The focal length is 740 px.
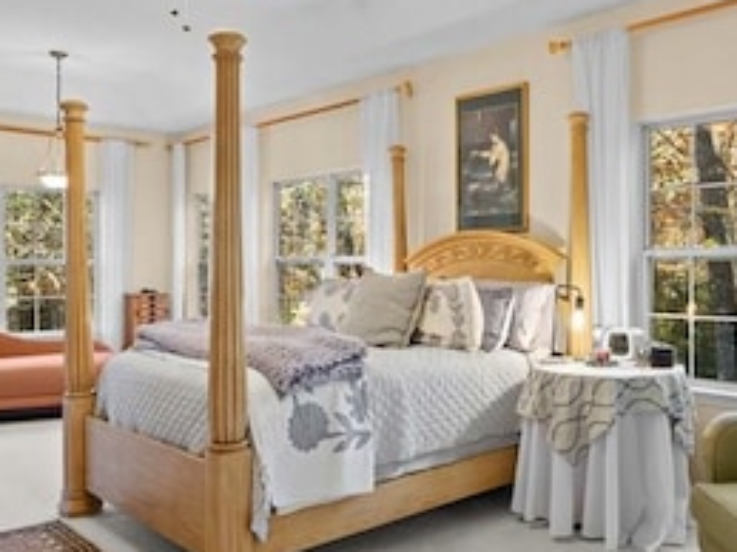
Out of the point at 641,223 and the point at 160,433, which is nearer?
the point at 160,433

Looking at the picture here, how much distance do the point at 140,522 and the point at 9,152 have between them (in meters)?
4.98

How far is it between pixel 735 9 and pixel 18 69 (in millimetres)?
5244

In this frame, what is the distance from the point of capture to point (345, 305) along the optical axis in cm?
440

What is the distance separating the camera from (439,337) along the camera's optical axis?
3972 millimetres

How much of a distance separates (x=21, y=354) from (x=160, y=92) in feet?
8.13

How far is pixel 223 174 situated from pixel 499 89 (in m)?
2.47

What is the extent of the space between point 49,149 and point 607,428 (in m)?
6.12

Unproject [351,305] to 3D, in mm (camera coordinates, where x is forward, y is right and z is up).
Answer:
(4292, -54, -172)

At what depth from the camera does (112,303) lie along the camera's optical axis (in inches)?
308

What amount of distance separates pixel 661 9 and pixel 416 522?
2.92 meters

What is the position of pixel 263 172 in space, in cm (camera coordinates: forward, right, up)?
(691, -87, 94)

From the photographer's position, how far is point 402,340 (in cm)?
403

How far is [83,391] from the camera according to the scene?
12.8ft

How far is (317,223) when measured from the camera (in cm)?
649

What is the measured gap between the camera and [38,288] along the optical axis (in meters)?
7.52

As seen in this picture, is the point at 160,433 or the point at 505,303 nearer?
the point at 160,433

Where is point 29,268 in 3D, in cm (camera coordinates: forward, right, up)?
(750, -306, 6)

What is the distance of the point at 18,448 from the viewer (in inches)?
210

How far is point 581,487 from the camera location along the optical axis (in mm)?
3235
